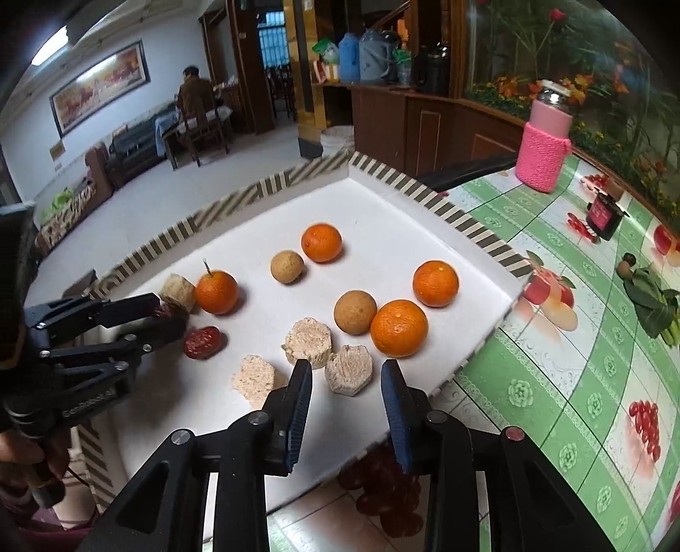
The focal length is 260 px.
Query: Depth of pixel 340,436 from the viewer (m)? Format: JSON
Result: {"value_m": 0.130}
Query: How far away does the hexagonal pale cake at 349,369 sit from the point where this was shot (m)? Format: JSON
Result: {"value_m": 0.137}
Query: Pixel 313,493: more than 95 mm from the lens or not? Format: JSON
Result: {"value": true}
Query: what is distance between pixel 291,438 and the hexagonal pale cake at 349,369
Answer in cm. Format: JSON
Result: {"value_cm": 6.7}
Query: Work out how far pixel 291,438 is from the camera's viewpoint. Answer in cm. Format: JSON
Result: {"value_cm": 7.3}
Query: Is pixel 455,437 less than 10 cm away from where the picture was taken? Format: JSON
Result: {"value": true}
